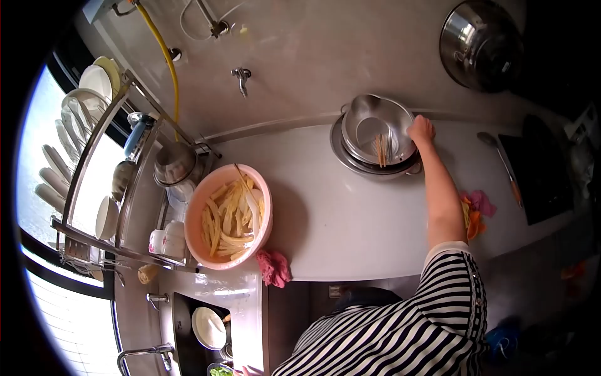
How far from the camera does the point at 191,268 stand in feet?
1.90

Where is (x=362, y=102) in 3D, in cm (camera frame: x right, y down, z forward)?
(16.9, -30.7, 56.6)

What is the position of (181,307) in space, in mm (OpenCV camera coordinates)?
(-616, 528, 647)

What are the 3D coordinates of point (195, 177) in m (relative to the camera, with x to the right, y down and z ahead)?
(-0.475, -0.076, 0.684)

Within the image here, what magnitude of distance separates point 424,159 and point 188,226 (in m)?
0.72

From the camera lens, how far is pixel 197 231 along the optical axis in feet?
1.90

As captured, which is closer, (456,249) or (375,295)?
(456,249)

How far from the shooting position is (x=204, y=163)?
0.71 m

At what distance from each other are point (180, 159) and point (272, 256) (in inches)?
21.04

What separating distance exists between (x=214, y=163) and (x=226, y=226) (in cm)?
35.8

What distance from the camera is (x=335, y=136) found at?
605 mm

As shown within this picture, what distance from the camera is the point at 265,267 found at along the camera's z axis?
1.749ft

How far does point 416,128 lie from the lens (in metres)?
0.43

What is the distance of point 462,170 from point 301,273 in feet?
2.38

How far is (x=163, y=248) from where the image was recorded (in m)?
0.54

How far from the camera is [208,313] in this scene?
68.4 cm

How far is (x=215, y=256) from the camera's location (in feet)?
1.76

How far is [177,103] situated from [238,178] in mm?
380

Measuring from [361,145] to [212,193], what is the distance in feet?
1.87
